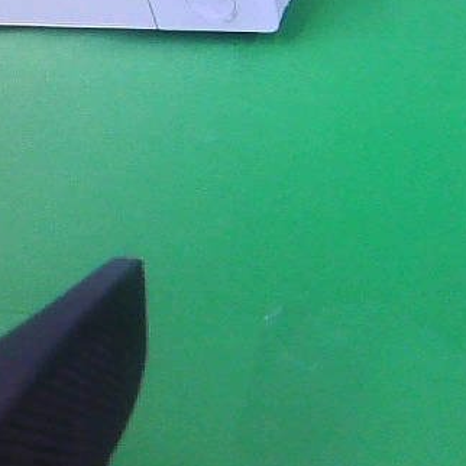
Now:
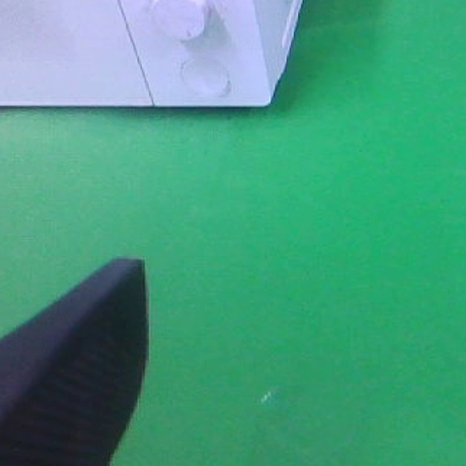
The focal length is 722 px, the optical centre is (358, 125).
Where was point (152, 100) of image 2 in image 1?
[155, 24]
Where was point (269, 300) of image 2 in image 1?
[275, 225]
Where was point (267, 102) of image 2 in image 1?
[274, 28]
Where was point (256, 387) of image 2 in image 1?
[262, 308]
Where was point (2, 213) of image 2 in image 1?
[5, 135]
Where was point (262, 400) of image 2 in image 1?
[268, 321]
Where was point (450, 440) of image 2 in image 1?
[455, 363]
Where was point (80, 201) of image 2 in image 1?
[84, 125]
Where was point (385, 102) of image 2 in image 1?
[395, 32]
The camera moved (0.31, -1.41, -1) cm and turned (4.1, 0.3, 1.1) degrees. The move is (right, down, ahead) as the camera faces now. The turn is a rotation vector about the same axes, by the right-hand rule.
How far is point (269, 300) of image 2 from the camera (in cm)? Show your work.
Match in image 1: (275, 225)
Lens distortion: small
Corrected for the turn = (275, 225) rotated by (-4.1, -0.3, -1.1) degrees = (273, 280)
Shift in y = 280 - 300 = -20 px
Pixels from centre = 280 - 125 = 155 px
Depth = (focal length * move down - pixels from centre * move ahead) / shift = (722 * (-1.41) - 155 * (-1)) / (-20) = (-1018.02 - (-155)) / (-20) = -863.02 / (-20) = 43.2 cm
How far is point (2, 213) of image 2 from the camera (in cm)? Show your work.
Match in image 1: (5, 135)
Lens distortion: small
Corrected for the turn = (5, 135) rotated by (-4.1, -0.3, -1.1) degrees = (0, 194)
Shift in y = 194 - 213 = -19 px
Pixels from centre = 194 - 125 = 69 px
Depth = (focal length * move down - pixels from centre * move ahead) / shift = (722 * (-1.41) - 69 * (-1)) / (-19) = (-1018.02 - (-69)) / (-19) = -949.02 / (-19) = 49.9 cm
